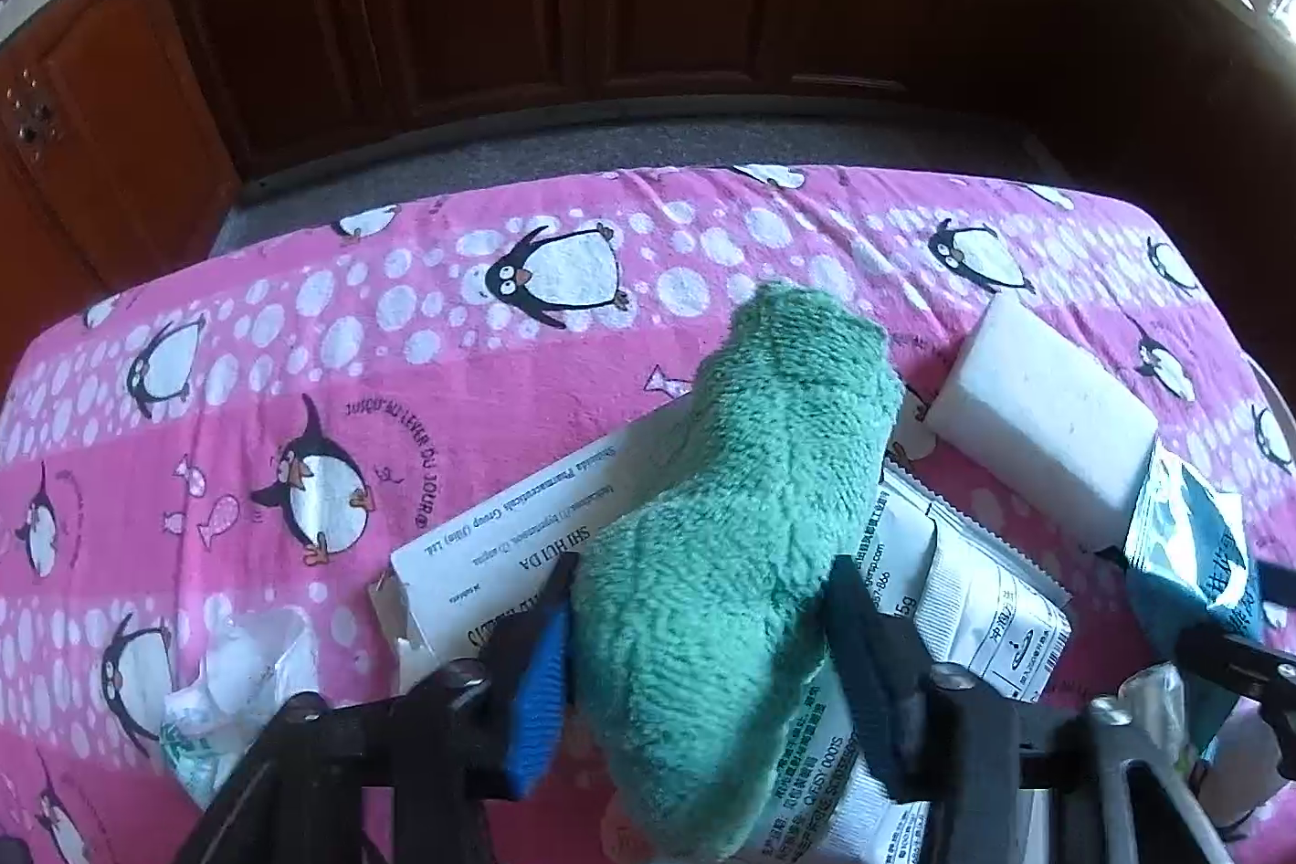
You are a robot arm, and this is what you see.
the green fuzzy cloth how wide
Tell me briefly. Looks like 1.7 in.
